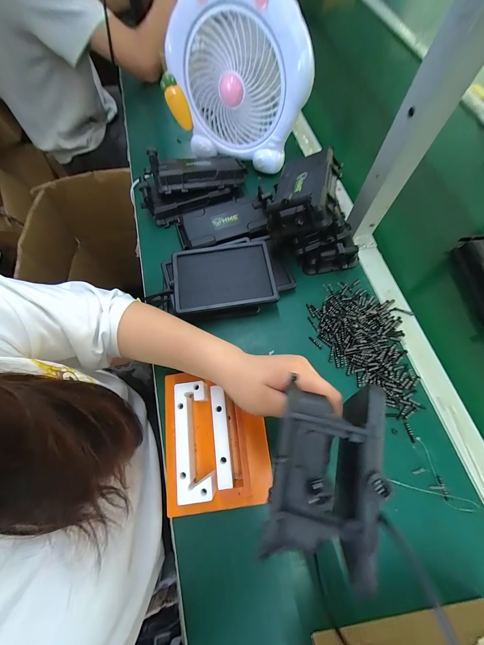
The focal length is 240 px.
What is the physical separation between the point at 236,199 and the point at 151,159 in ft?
0.558

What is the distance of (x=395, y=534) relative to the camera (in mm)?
307

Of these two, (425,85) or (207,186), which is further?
(207,186)

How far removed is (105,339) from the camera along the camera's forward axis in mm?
302

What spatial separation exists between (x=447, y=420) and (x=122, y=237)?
105.2 cm

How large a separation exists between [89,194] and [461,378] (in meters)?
1.818

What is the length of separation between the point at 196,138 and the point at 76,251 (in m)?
0.689

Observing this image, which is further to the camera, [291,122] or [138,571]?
[291,122]

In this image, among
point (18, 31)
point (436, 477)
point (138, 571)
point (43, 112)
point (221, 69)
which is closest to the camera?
point (138, 571)

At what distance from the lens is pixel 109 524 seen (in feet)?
0.640

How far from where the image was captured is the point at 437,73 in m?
0.244

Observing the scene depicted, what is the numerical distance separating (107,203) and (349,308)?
0.845 m

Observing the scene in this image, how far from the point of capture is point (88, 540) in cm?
19.3

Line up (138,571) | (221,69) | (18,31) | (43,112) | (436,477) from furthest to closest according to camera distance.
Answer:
(43,112) > (18,31) > (221,69) > (436,477) > (138,571)

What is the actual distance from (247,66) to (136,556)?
2.238ft

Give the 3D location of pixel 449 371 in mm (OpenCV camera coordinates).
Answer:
(1059, 250, 1235)

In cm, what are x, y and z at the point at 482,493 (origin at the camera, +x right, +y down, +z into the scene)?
(30.7, 21.8, 30.9)

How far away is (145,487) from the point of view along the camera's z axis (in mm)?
308

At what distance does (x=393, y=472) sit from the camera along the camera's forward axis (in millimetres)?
326

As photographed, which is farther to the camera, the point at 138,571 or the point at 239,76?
the point at 239,76

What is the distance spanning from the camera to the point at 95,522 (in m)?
0.191

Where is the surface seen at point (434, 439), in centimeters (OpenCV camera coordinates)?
(26.8, 16.3, 33.7)

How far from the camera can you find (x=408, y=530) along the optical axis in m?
0.308
